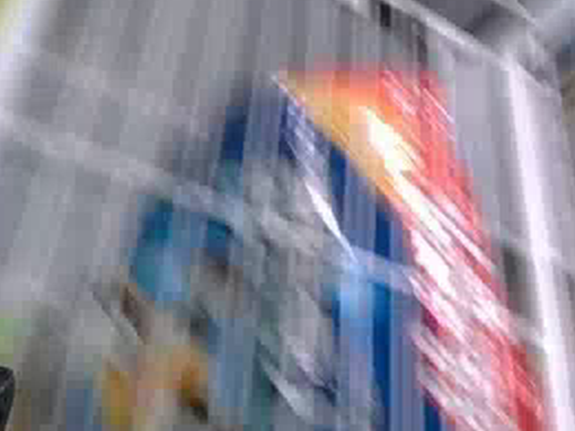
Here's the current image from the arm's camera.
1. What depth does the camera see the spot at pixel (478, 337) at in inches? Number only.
14.4
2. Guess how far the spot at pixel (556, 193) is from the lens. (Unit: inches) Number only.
17.0
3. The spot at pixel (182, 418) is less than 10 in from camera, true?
No.
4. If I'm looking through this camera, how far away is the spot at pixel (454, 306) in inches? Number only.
14.4
